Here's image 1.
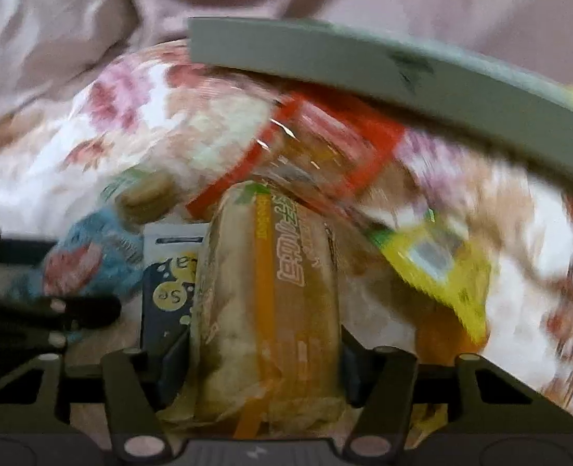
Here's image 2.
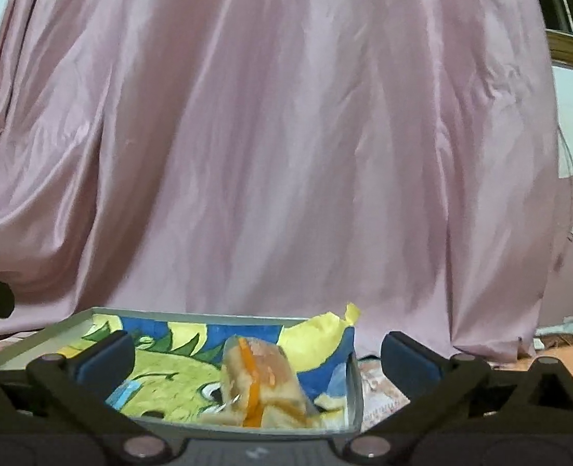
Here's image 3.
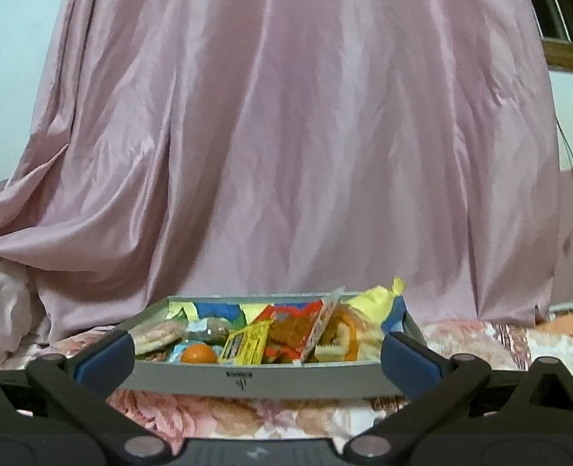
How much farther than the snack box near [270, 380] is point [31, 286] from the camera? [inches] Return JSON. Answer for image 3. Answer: {"estimate_in": 7.8}
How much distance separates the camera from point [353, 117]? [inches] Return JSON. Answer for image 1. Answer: {"estimate_in": 9.5}
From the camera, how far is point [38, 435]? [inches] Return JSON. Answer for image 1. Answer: {"estimate_in": 1.9}
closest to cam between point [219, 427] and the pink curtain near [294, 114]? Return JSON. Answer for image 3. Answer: {"estimate": "point [219, 427]"}
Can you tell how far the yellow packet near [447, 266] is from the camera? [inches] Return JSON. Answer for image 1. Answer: {"estimate_in": 5.7}
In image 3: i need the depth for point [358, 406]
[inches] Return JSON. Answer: {"estimate_in": 13.0}
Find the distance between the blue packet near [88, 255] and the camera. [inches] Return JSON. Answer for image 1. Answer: {"estimate_in": 7.8}
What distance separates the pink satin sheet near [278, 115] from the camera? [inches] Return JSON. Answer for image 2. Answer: {"estimate_in": 21.7}
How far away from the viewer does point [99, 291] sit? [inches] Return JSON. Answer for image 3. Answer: {"estimate_in": 23.3}
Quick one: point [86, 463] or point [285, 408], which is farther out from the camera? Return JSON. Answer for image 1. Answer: {"estimate": "point [285, 408]"}
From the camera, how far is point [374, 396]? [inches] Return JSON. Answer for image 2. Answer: {"estimate_in": 12.4}
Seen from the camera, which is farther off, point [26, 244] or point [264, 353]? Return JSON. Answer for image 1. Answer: {"estimate": "point [26, 244]"}
